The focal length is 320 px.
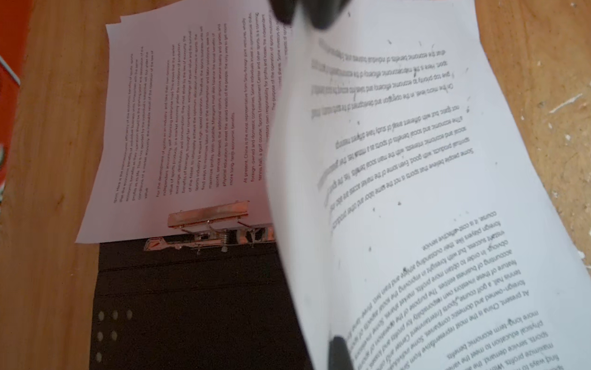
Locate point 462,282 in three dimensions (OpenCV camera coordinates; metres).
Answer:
(0.089, 0.048, 0.161)

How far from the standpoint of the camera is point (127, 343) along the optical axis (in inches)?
10.92

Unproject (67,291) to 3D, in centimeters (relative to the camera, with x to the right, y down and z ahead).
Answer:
(-20.7, 9.0, 31.7)

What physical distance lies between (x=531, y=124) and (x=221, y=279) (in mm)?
239

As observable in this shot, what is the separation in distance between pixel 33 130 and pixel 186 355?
302mm

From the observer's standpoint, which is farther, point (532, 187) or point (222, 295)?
point (222, 295)

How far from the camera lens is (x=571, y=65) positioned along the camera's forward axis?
0.180 metres

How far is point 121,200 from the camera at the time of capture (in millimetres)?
298

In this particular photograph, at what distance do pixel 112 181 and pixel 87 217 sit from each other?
36mm

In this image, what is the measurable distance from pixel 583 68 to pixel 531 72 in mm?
28

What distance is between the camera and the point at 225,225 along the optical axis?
0.822 ft

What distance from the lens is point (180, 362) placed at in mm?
254

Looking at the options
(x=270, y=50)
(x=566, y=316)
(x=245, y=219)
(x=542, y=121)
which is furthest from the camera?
(x=270, y=50)

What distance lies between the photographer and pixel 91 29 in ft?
1.229

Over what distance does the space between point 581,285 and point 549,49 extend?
137mm

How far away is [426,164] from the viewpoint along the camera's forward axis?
0.168 metres

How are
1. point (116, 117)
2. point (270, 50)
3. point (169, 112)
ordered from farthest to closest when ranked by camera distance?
point (116, 117) > point (169, 112) > point (270, 50)

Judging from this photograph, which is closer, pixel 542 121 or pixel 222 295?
pixel 542 121

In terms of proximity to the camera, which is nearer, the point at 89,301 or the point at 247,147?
the point at 247,147

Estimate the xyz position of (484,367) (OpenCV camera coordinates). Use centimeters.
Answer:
(9.6, 8.6, 15.5)

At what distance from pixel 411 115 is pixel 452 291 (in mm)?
91

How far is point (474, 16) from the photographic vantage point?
0.684ft

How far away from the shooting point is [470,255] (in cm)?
16.2
